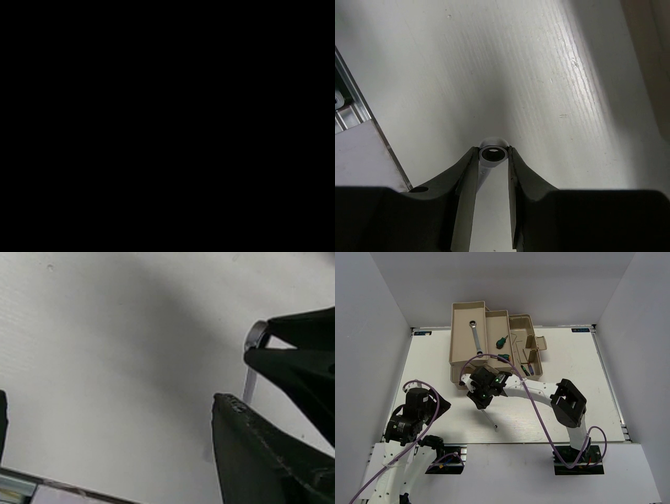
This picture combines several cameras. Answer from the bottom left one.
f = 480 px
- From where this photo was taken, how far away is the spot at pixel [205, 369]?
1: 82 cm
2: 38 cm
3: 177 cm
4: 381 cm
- 2
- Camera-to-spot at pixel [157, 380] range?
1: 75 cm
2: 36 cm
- 2
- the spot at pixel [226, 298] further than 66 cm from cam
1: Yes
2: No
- 2
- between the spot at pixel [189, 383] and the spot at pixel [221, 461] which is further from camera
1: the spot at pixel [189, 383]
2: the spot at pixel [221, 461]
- 1
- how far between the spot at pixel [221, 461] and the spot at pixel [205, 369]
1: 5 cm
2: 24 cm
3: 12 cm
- 2
